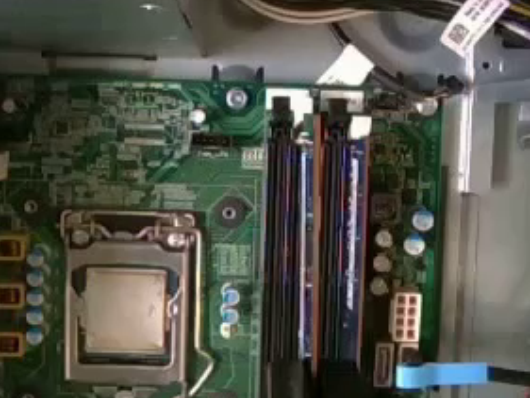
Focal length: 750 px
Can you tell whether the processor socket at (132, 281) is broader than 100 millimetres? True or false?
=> false
